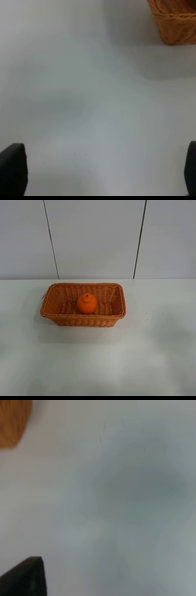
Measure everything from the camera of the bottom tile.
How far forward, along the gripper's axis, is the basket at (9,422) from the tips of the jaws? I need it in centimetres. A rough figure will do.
32cm

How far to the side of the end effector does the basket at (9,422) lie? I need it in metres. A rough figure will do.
left by 0.18m

